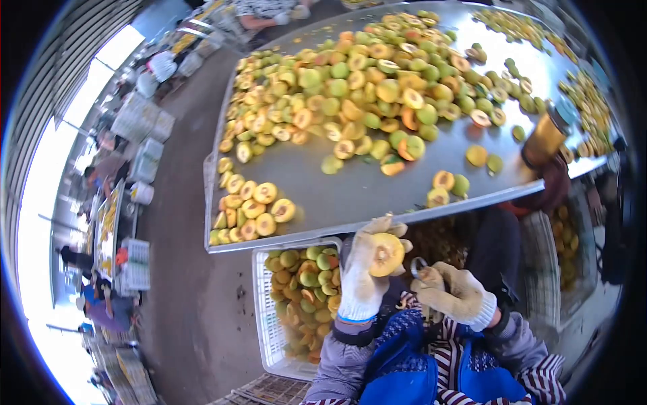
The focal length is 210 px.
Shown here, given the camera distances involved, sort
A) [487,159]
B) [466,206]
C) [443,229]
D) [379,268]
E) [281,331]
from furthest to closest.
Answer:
[281,331], [443,229], [487,159], [466,206], [379,268]

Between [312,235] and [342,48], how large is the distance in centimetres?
57.2

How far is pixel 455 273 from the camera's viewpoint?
21.9cm

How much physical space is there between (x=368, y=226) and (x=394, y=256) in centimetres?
6.0

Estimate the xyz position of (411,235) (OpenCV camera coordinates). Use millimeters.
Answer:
(346, 128, 707)

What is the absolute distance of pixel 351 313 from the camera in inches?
10.43

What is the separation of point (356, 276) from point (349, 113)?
438mm

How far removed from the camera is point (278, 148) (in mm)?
694

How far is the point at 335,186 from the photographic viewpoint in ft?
1.896

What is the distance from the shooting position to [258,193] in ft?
1.998

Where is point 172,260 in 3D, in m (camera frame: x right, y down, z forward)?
(-1.235, 0.502, 1.367)

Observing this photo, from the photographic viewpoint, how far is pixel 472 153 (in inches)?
16.86

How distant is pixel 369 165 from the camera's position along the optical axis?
1.793 ft

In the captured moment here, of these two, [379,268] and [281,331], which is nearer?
[379,268]

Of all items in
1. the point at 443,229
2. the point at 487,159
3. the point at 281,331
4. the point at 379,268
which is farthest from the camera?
the point at 281,331

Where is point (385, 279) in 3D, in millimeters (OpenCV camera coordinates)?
(105, 125, 298)

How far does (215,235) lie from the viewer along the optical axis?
0.624 meters

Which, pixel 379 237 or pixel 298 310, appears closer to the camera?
pixel 379 237

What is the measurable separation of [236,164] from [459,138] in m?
0.792

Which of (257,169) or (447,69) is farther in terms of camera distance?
(257,169)

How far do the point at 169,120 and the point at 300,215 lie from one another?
2634 millimetres

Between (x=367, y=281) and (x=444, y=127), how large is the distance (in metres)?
0.484

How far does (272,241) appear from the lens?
1.769 feet
